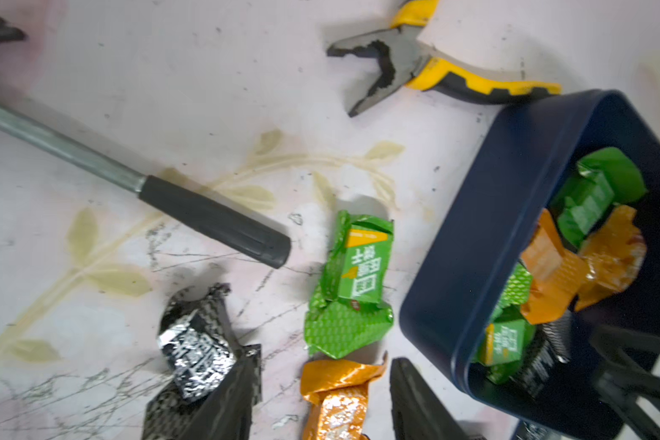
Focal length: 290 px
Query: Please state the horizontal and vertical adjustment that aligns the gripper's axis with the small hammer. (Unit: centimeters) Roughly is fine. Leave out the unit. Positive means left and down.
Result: [4, -1]
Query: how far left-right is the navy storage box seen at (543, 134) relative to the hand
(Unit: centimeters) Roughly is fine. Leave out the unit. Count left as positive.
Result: -13
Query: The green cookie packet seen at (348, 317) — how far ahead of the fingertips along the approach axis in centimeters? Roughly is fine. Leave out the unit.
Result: 6
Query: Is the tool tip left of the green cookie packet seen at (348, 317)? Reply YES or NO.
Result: YES.
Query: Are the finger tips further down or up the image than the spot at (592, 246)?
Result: Down.
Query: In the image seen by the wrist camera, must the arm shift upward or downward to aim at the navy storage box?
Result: up
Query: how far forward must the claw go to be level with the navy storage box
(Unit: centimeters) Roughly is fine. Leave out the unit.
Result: 11
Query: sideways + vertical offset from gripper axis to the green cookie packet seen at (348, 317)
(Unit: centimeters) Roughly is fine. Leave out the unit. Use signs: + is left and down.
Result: [-2, 4]
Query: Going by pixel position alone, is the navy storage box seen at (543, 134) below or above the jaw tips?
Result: Above.
